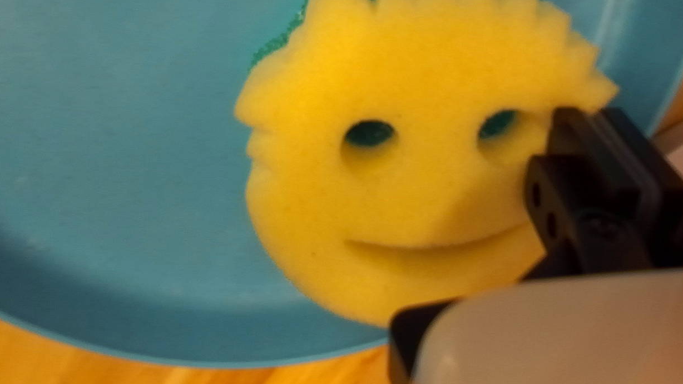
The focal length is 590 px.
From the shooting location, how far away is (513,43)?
139 mm

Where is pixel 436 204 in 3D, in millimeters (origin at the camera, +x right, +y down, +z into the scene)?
(26, 3, 160)

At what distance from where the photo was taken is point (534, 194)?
14.4 centimetres

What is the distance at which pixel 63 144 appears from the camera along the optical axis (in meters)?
0.174

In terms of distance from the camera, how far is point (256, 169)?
0.498ft

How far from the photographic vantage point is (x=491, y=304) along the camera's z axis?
0.077 meters

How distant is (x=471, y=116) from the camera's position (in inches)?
5.80

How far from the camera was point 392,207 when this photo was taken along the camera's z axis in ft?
0.519

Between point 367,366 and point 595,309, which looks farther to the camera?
point 367,366

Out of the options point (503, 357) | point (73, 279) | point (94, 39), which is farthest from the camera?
point (73, 279)

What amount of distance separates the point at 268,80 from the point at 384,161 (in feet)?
0.124

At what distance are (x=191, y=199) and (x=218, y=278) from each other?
0.103 feet

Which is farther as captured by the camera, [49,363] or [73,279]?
[49,363]

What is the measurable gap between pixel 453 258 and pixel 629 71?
81 millimetres

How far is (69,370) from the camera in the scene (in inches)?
8.69

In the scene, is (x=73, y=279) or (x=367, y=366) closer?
(x=73, y=279)

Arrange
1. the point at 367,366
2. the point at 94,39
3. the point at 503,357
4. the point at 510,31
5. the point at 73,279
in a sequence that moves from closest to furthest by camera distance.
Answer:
the point at 503,357
the point at 510,31
the point at 94,39
the point at 73,279
the point at 367,366

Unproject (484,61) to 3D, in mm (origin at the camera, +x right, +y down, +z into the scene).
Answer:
(34, -32, 140)

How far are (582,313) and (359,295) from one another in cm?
10.1

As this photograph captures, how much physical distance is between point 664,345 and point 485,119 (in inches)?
3.43

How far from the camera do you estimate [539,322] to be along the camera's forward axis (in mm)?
74

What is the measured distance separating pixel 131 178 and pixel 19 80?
0.041 meters

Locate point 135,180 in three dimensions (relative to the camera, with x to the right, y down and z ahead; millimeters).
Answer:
(-64, -4, 184)
